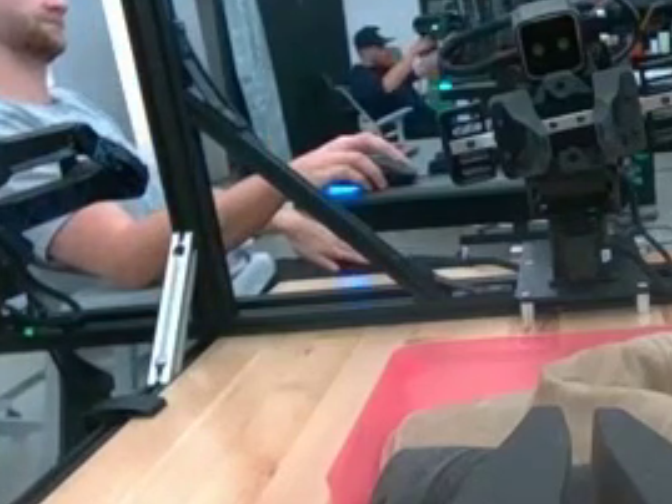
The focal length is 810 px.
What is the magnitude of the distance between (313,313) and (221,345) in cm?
9.2

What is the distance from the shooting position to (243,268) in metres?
0.89

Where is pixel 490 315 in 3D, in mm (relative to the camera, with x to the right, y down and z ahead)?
(150, 61, 762)

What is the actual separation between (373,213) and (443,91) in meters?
0.56

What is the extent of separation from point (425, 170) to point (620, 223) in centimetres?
50.3

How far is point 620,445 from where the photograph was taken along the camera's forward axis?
0.09 m

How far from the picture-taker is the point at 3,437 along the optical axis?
112.98 inches

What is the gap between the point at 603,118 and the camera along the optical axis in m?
0.53

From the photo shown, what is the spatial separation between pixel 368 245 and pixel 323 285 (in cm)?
11.6

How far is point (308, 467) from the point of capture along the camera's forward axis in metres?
0.54

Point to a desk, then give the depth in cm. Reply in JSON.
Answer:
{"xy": [288, 405], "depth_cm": 64.2}

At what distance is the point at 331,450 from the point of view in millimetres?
553

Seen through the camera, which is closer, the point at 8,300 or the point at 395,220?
the point at 8,300

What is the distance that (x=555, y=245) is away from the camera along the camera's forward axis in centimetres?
73.6

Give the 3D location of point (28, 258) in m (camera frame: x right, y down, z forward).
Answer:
(-0.310, 0.009, 0.928)

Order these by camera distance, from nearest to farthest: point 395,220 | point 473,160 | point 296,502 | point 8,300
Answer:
point 296,502
point 473,160
point 8,300
point 395,220

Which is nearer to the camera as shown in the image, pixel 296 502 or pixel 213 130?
pixel 296 502

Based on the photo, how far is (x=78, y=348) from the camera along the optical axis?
2.902 ft
